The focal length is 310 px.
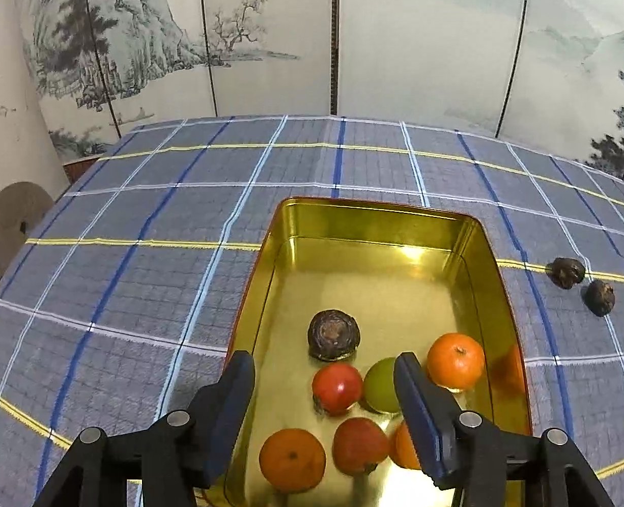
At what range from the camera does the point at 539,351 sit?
0.202 m

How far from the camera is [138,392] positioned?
0.628 ft

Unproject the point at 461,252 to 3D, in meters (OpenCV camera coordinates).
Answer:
(0.141, -0.003, 0.270)

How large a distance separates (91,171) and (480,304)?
1.977 ft

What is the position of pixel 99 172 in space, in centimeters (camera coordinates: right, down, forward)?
(-36.5, -14.5, 43.6)

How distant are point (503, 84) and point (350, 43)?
437 millimetres

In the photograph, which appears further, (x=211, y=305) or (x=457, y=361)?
(x=211, y=305)

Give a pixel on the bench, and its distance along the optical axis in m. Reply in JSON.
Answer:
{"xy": [118, 288], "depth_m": 0.261}

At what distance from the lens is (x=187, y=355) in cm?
21.5

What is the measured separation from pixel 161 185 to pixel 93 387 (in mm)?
280

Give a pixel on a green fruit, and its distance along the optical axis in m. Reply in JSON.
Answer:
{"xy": [383, 385], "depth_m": 0.167}

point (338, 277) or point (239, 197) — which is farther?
point (239, 197)

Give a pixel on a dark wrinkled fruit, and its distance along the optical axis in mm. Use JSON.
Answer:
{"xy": [334, 335], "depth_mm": 202}

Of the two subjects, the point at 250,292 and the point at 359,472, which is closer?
the point at 359,472

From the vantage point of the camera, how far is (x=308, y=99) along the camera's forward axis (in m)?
0.838

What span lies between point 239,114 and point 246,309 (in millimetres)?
986

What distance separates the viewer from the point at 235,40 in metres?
0.809

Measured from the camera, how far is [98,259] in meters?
0.290

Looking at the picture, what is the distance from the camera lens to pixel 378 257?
0.278m

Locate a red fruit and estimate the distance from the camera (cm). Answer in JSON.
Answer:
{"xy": [338, 388], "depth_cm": 17.1}

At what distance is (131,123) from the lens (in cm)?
108.9

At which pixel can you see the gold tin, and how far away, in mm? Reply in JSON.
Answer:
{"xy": [388, 224], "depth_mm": 269}

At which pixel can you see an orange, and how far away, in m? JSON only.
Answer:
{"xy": [456, 360], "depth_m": 0.174}
